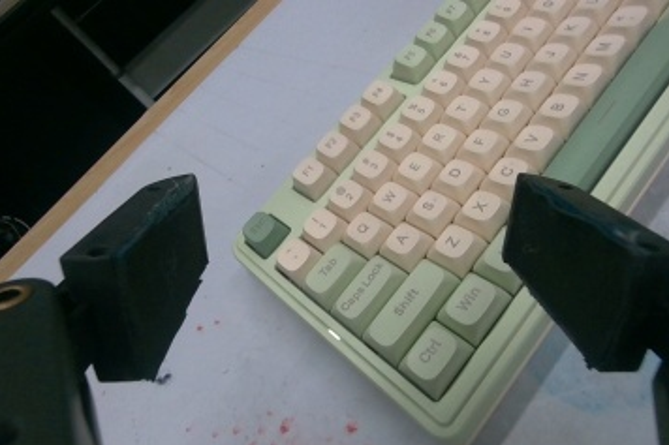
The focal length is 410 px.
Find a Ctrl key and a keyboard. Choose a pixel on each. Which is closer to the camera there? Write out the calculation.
Ctrl key: at (438, 355), depth ~ 14.0 cm
Keyboard: at (555, 89), depth ~ 18.4 cm
Compare the depths: 14.0 < 18.4
Closer to the camera: Ctrl key
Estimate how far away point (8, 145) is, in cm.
140.1
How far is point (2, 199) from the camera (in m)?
1.474
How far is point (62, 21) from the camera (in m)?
1.282
